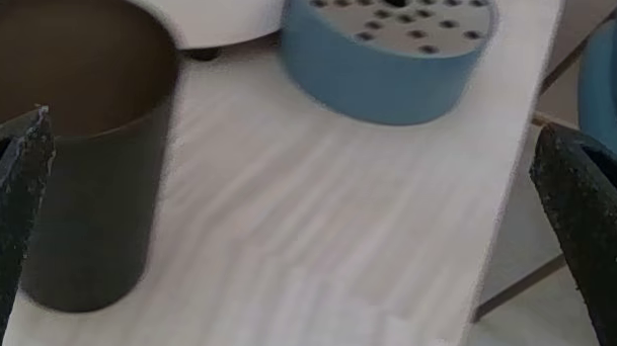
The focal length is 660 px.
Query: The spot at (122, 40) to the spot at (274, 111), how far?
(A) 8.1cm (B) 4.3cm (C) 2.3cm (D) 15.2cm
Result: D
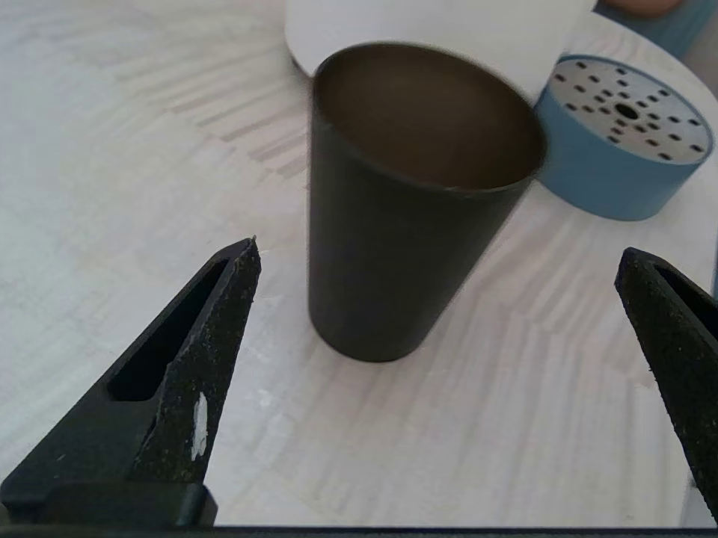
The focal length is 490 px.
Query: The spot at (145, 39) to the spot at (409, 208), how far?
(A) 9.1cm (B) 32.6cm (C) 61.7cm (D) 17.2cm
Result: B
